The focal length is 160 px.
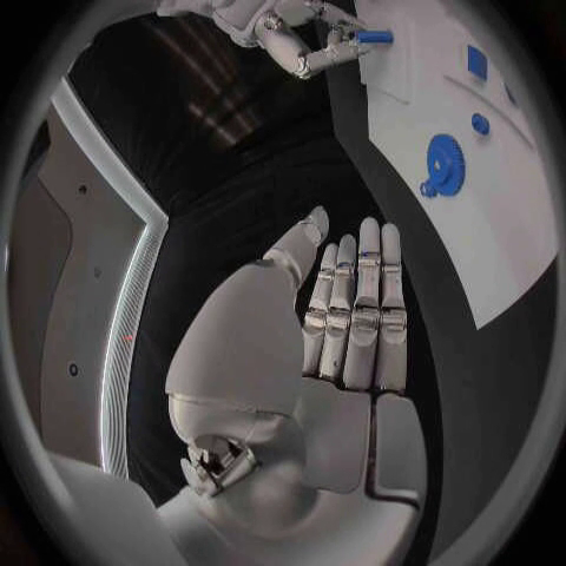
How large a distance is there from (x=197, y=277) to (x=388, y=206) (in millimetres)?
1249

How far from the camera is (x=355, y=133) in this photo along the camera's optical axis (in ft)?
1.20

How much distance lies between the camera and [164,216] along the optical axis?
4.833 feet

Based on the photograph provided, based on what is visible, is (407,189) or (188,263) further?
(188,263)

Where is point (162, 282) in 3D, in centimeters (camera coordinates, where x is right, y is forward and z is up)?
(-119.5, 128.9, 0.4)

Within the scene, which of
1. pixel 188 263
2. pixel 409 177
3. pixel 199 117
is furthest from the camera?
pixel 188 263

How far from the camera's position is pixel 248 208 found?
1.19 metres

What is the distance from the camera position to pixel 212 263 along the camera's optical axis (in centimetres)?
113.2

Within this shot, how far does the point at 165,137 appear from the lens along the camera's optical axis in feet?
2.92

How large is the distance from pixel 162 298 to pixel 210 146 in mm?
1176

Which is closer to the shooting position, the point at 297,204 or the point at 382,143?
the point at 382,143

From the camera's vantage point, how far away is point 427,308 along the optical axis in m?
0.24

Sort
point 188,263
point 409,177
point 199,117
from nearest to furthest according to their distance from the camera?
1. point 409,177
2. point 199,117
3. point 188,263

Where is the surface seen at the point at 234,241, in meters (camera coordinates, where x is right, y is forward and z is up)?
(-0.375, 1.129, 0.247)

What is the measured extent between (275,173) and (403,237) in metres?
1.19

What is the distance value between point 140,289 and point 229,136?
4.720 feet

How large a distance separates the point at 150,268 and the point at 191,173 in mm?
888

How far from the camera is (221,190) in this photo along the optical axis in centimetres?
139.6

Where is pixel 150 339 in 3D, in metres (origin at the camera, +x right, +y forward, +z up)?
(-1.253, 1.143, -0.419)

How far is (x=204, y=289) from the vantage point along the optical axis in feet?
3.56

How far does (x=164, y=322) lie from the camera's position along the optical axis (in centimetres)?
113.8

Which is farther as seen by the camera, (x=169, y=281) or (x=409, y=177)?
(x=169, y=281)

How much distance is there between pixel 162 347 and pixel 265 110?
68.45 inches
